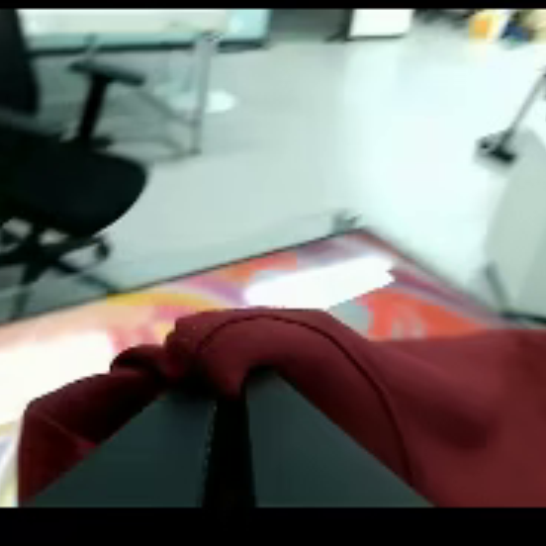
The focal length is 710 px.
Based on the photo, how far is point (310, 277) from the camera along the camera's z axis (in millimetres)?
1386

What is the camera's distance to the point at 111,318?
116.2 cm

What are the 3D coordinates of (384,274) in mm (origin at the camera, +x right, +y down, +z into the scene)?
(223, 3, 1452)

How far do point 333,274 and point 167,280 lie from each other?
33.5cm

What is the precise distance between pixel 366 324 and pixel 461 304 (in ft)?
0.768

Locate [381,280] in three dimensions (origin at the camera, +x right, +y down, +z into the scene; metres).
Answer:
(0.214, 0.015, 1.428)

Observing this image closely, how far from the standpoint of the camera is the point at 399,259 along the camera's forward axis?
1515mm

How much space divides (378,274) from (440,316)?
0.513 ft

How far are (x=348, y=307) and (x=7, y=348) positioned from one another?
604 mm

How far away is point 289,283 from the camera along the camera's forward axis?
4.453 feet

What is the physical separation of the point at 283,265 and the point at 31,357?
1.784 feet

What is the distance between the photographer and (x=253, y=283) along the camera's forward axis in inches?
52.59

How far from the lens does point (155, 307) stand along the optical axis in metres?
1.216

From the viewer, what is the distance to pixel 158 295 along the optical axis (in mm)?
1247

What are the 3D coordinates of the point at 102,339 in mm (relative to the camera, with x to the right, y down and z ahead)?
(-269, 106, 1114)

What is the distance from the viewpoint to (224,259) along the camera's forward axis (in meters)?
1.385

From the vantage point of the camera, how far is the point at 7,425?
3.042 ft
